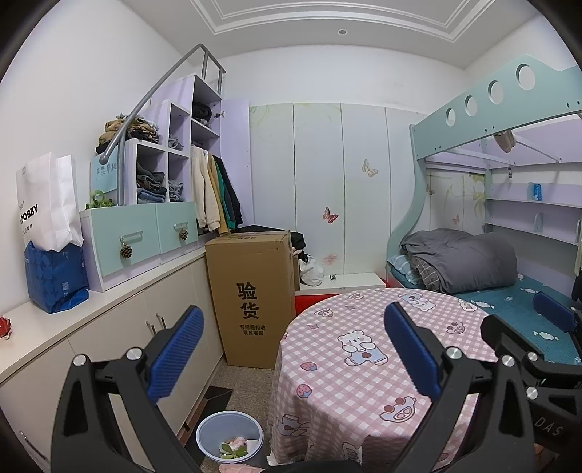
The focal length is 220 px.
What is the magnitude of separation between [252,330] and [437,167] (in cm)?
193.9

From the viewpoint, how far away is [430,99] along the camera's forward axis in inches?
59.12

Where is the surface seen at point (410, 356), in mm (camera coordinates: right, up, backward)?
(51, -49, -78)

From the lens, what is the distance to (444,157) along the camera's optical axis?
1.539m

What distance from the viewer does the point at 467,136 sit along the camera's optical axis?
85.9cm

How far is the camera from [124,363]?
0.055m

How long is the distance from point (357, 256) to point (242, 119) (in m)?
1.486

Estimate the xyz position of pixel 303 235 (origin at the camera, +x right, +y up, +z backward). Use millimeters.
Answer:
(90, 61, -1818)

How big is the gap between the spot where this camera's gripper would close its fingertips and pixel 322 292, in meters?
1.468

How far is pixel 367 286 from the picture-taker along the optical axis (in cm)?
154.0

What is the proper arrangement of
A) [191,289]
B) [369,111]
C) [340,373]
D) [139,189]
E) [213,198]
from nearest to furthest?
1. [340,373]
2. [139,189]
3. [191,289]
4. [213,198]
5. [369,111]

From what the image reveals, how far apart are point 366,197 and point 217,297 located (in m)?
1.341

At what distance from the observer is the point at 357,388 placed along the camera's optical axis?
30.8cm

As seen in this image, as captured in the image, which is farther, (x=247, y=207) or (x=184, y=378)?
(x=247, y=207)

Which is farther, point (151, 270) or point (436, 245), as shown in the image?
point (436, 245)

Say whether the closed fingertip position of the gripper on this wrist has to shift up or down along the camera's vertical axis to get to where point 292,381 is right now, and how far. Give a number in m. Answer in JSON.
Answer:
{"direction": "down", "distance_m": 0.211}

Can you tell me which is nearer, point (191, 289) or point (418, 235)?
point (191, 289)

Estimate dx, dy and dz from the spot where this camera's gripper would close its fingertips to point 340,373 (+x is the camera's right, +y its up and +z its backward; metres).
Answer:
(0.087, -0.203, -0.223)

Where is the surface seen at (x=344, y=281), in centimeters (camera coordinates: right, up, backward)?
(39.7, -29.3, -168.3)

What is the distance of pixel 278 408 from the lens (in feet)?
1.186

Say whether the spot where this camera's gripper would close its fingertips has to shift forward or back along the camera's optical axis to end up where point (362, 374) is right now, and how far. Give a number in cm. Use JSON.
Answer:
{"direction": "forward", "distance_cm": 21.1}

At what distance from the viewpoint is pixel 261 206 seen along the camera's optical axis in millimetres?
1791

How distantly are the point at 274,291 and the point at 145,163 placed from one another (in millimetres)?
986

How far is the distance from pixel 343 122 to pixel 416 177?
0.772m

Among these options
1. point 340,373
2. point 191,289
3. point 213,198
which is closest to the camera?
point 340,373

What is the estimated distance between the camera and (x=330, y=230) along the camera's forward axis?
5.893ft

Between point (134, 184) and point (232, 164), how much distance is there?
1013mm
